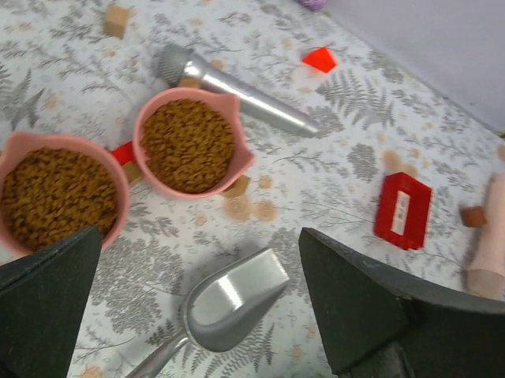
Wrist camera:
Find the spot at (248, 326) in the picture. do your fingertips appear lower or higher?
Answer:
higher
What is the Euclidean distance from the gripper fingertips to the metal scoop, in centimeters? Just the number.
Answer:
28.3
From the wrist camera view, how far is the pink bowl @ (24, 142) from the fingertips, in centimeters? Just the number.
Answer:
23.6
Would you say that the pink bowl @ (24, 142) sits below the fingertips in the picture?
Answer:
no
